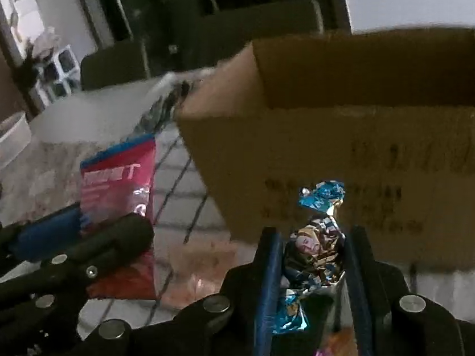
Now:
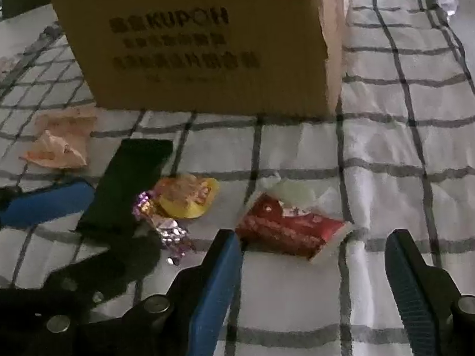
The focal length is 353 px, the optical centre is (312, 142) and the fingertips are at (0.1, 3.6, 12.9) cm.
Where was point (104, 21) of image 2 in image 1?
[259, 179]
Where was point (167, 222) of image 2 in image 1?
out of view
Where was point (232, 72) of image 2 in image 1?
[395, 234]
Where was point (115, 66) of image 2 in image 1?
[262, 214]
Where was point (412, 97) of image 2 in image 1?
out of view
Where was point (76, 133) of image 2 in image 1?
[220, 274]
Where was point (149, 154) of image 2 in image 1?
[315, 309]
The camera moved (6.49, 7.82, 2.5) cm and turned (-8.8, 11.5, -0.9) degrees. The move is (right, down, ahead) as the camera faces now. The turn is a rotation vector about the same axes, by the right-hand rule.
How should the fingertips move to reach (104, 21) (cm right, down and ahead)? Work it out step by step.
In image 1: (259, 179)
Lens distortion: too large to triangulate
Depth by eye ~ 22.2 cm
Right of the camera ~ -15.8 cm
Down from the camera ~ -9.1 cm
Offset = (right, down, depth) - fingertips = (-15.8, -9.1, 22.2) - (0.1, 3.6, 12.9) = (-15.9, -12.7, 9.3) cm
Would closing now pinch that exact spot? no
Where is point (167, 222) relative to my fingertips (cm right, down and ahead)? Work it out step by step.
In image 1: out of view, so can't triangulate
Depth by eye ~ 18.4 cm
Right of the camera ~ -8.3 cm
Down from the camera ~ 4.5 cm
Offset = (right, down, depth) - fingertips = (-8.3, 4.5, 18.4) - (0.1, 3.6, 12.9) = (-8.4, 0.9, 5.5) cm
Would closing now pinch that exact spot? no
